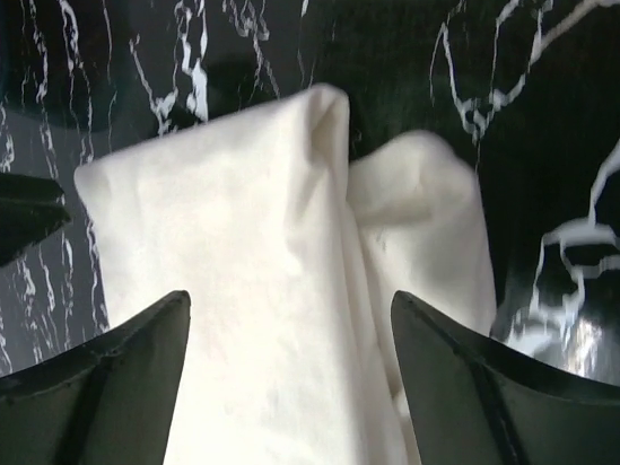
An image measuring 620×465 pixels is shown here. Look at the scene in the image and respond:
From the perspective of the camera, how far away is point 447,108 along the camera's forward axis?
164mm

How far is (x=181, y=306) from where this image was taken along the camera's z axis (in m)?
0.13

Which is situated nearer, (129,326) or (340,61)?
(129,326)

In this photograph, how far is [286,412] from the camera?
195 millimetres

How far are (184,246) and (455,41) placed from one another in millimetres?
157

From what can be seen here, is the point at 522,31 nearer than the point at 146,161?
Yes

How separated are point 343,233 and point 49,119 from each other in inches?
11.74

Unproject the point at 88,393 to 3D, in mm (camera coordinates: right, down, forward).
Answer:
(-38, 28, 74)

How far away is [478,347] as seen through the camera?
94 millimetres

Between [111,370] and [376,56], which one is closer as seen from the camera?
[111,370]

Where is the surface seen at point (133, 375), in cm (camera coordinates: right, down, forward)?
(-3.9, 3.1, 9.5)

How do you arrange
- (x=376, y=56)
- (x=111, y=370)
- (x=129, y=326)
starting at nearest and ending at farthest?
(x=111, y=370), (x=129, y=326), (x=376, y=56)

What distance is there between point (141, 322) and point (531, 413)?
0.286 ft

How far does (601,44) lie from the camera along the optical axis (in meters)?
0.13

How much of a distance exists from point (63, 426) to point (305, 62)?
0.557 feet

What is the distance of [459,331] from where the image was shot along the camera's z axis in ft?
0.34

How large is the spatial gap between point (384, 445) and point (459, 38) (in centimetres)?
15.8

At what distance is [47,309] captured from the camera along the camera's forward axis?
0.46 metres

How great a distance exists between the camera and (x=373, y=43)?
175mm

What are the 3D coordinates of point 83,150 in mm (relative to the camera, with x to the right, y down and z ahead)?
(-174, -63, 332)

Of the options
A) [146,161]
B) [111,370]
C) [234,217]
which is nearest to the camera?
[111,370]

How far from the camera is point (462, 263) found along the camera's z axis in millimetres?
162

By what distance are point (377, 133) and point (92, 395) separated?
14.4 centimetres
